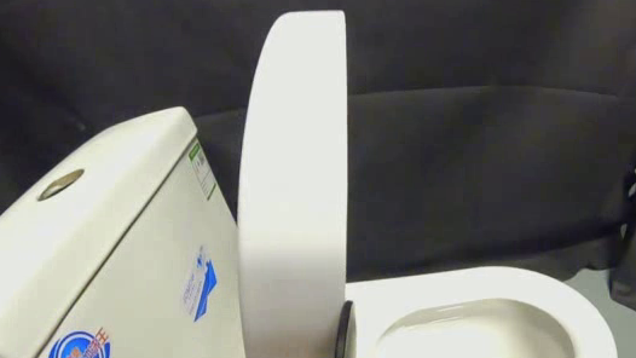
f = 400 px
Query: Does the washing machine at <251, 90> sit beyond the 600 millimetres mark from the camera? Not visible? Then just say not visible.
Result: not visible
Query: is the spot at pixel <191, 185> nearer to camera compared to the spot at pixel <363, 167>
Result: yes
Query: Where in the image can you see the flush button? Not visible? Then just say not visible.
Result: <62, 184>
Query: Measure how far the spot at pixel <155, 90> and the cistern at <98, 260> are from each other. Measure in millimetres. Not visible? Then just say not visible.
Result: 527 millimetres
